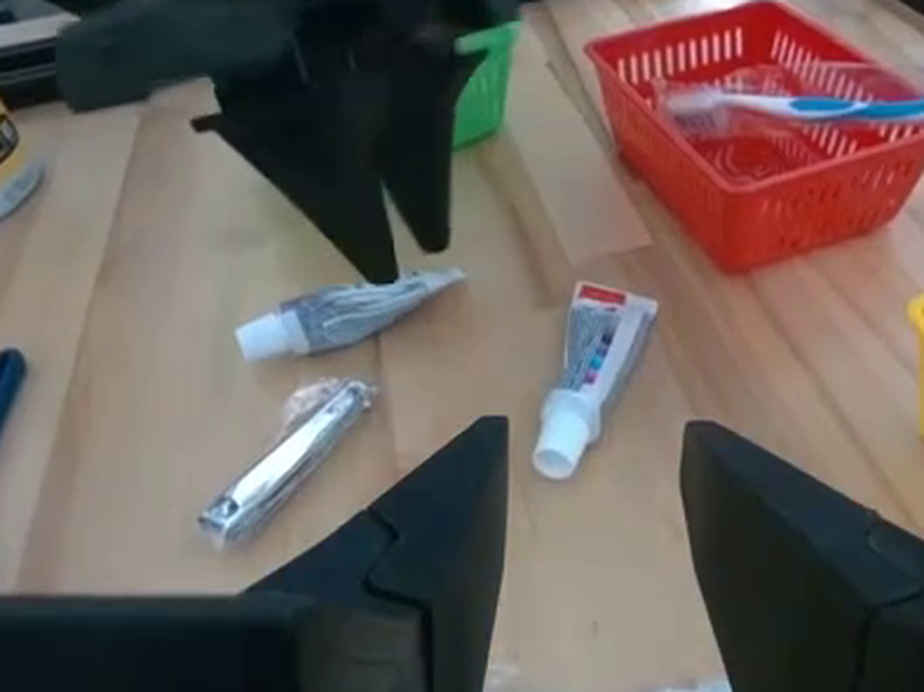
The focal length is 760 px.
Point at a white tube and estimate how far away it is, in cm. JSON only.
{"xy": [592, 369], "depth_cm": 28.5}
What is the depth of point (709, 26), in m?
0.408
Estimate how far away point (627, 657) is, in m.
0.225
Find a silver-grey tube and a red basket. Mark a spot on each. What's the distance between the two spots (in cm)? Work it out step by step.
Silver-grey tube: pixel (345, 313), depth ≈ 32.7 cm
Red basket: pixel (779, 134), depth ≈ 36.5 cm
Gap across the image ≈ 21.6 cm
Depth gap = 36.5 − 32.7 = 3.8 cm
Total distance = √(gap across the image² + depth gap²) = √(21.6² + 3.8²) = 21.9 cm
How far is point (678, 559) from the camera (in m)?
0.247
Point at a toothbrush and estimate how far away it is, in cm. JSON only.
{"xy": [826, 106], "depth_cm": 34.2}
